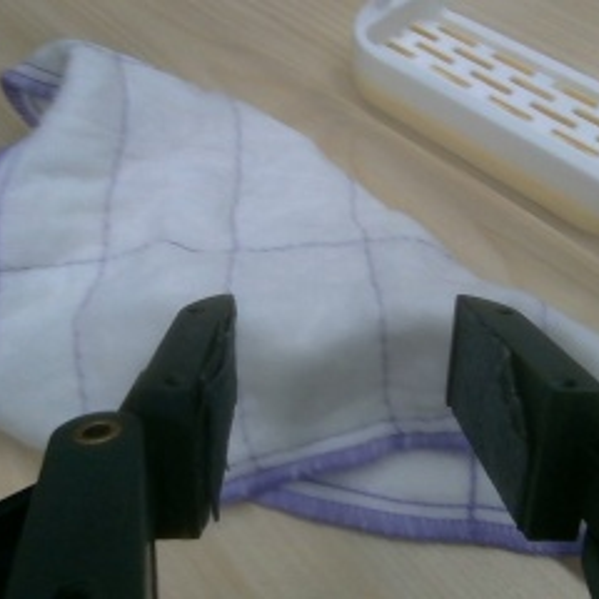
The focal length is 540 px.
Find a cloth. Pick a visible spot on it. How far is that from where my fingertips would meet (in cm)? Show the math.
Where the fingertips would meet: at (335, 341), depth: about 11.2 cm
Cloth: at (193, 250), depth: about 17.3 cm
Ahead = object depth - fingertip depth = 17.3 - 11.2 = 6.1 cm
Right of the fingertips: about -4.0 cm
Down from the fingertips: about -2.4 cm
Straight-line distance = sqrt(ahead^2 + right^2 + down^2) = sqrt(6.1^2 + (-4.0)^2 + (-2.4)^2) = 7.7 cm
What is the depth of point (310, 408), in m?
0.16
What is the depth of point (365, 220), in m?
0.19
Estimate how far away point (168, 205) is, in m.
0.18
